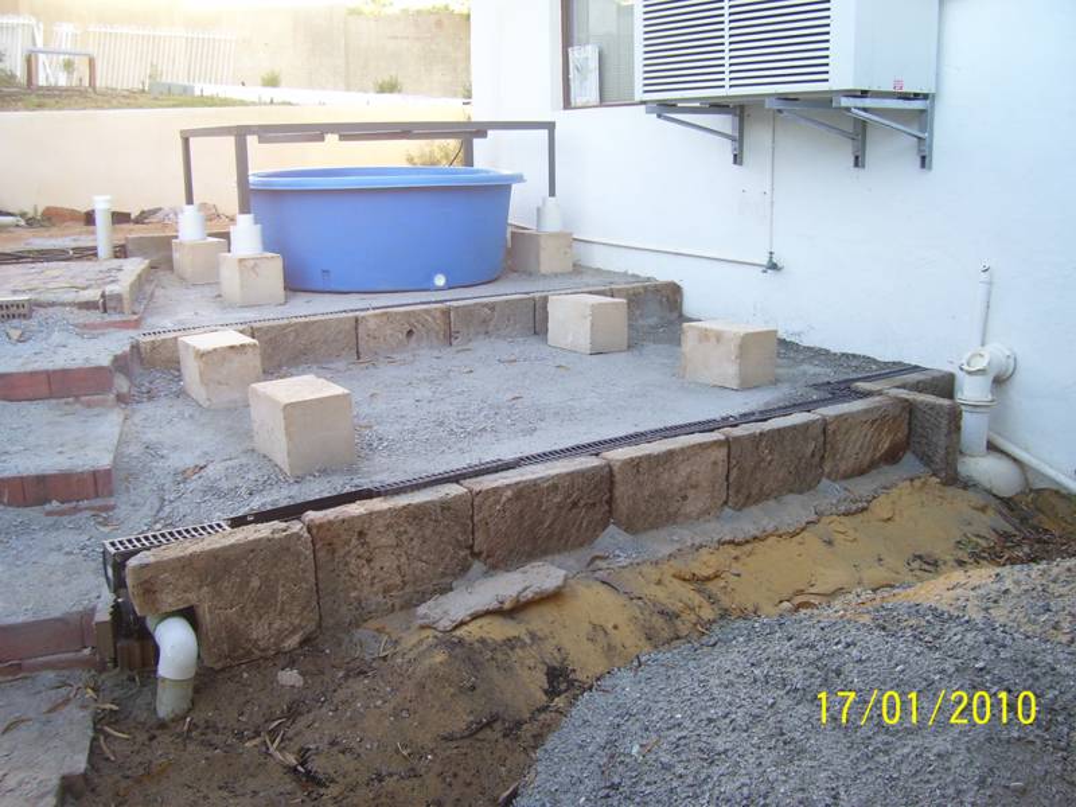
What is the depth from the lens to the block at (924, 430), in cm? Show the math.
Edges: (906, 389), (950, 483)
Physical size parallel to the image plane ~ 43.3 cm
Size in the image = sqrt((950 - 906)**2 + (483 - 389)**2) = 104 px
Focal length ~ 1060 px
Depth = focal length * physical size / size in the image = 1060 * 43.3 / 104 = 441.3 cm
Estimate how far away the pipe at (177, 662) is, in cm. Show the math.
Edges: (172, 615), (180, 716)
Physical size parallel to the image plane ~ 26.5 cm
Size in the image = sqrt((180 - 172)**2 + (716 - 615)**2) = 101 px
Depth = focal length * physical size / size in the image = 1060 * 26.5 / 101 = 278.1 cm
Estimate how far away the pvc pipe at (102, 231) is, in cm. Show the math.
Edges: (102, 195), (104, 260)
Physical size parallel to the image plane ~ 38.8 cm
Size in the image = sqrt((104 - 102)**2 + (260 - 195)**2) = 65 px
Depth = focal length * physical size / size in the image = 1060 * 38.8 / 65 = 632.7 cm
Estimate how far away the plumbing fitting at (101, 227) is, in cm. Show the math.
Edges: (102, 195), (105, 259)
Physical size parallel to the image plane ~ 38.5 cm
Size in the image = sqrt((105 - 102)**2 + (259 - 195)**2) = 64 px
Depth = focal length * physical size / size in the image = 1060 * 38.5 / 64 = 637.7 cm
